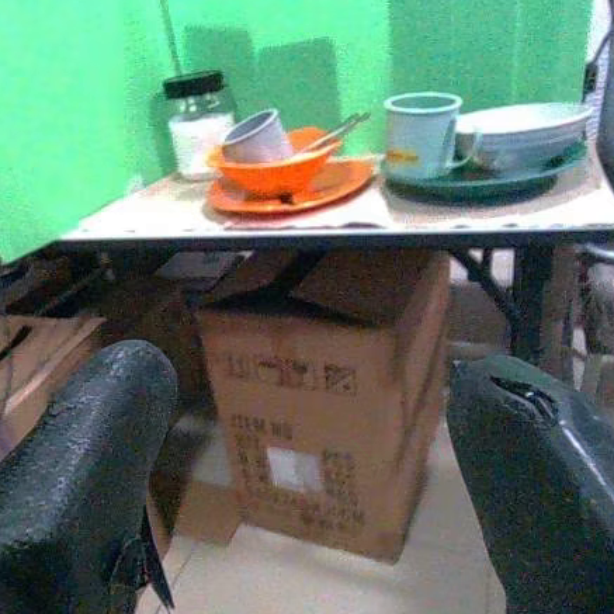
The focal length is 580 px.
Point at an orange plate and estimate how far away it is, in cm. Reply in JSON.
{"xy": [340, 177], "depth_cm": 76.7}
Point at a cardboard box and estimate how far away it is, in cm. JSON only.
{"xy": [325, 344], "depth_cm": 83.2}
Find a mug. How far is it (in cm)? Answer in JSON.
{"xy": [422, 120], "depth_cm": 59.9}
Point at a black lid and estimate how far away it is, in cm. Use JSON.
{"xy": [200, 82], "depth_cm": 84.1}
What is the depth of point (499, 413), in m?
0.08
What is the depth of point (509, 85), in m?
0.77
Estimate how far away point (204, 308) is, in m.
0.89
